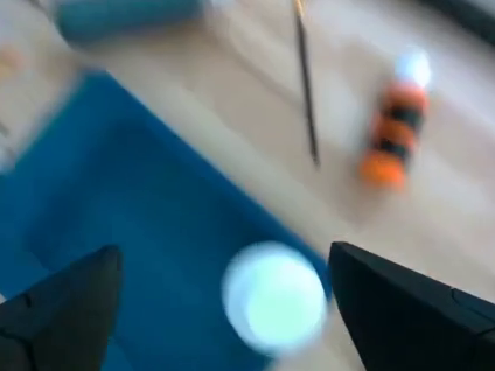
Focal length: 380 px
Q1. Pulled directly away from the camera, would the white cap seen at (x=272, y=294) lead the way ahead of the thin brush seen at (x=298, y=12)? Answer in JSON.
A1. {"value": "no"}

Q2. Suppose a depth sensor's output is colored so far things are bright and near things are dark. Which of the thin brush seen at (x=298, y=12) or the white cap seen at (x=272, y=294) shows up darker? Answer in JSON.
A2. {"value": "the white cap"}

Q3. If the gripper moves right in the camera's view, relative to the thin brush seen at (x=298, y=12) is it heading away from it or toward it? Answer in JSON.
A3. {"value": "toward it"}

